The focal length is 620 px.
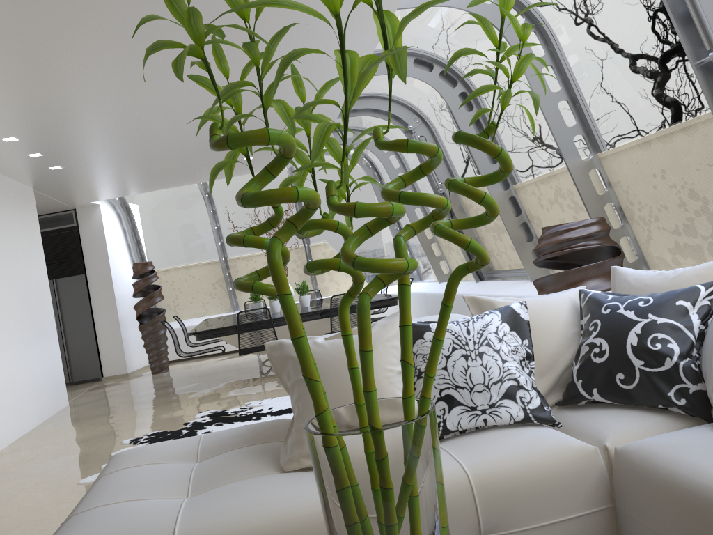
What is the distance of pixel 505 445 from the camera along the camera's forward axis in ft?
6.90

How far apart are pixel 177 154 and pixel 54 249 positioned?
13.4ft

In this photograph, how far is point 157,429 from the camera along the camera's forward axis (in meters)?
5.67

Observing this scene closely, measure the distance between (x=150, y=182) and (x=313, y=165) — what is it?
28.3 ft

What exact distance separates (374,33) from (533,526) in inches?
150

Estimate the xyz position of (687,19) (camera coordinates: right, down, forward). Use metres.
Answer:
(1.78, -1.33, 3.32)

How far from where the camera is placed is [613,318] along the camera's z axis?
237 cm

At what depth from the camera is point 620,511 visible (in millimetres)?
1993

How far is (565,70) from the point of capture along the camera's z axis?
4804 mm

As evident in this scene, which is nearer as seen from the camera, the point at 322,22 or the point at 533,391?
the point at 533,391

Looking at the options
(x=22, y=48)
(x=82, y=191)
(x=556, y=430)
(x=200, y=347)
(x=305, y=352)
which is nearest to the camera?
(x=305, y=352)

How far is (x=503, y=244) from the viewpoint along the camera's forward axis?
7.24m

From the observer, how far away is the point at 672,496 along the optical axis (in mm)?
1717

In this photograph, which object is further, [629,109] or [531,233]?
[531,233]

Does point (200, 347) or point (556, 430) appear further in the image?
point (200, 347)

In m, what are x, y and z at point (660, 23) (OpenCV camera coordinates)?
(1.87, -1.50, 3.79)

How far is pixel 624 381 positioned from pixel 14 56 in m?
4.12

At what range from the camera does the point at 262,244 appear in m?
0.99

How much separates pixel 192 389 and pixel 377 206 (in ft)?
24.3

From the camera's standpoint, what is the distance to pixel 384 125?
1.11 m

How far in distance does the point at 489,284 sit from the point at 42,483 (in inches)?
199

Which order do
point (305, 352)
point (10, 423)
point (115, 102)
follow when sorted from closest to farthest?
point (305, 352) < point (115, 102) < point (10, 423)

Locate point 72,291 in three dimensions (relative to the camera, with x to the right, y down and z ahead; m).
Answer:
(-4.73, 0.40, 10.29)
